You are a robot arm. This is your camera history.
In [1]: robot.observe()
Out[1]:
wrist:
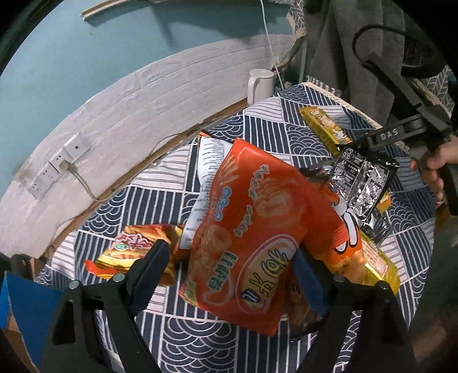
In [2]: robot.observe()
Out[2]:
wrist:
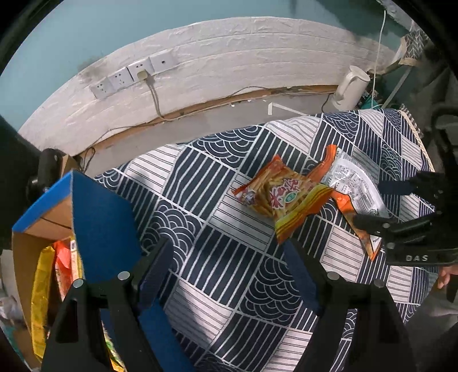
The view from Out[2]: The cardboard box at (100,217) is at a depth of 14 centimeters.
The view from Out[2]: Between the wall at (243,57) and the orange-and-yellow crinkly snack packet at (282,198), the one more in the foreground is the orange-and-yellow crinkly snack packet.
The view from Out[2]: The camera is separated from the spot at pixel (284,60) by 56 centimeters.
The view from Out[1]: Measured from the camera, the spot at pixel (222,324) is 14 centimeters away.
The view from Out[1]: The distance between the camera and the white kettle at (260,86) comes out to 69 centimeters.
